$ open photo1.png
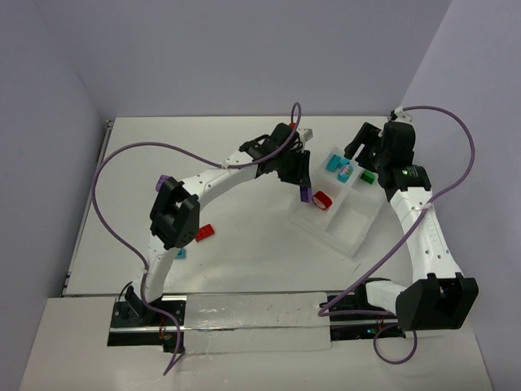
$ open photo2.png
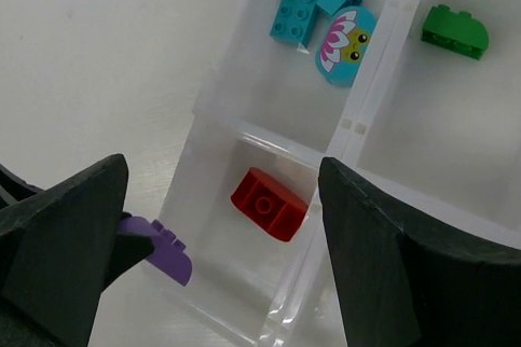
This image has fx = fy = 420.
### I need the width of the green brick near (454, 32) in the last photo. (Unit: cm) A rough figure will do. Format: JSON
{"value_cm": 3}

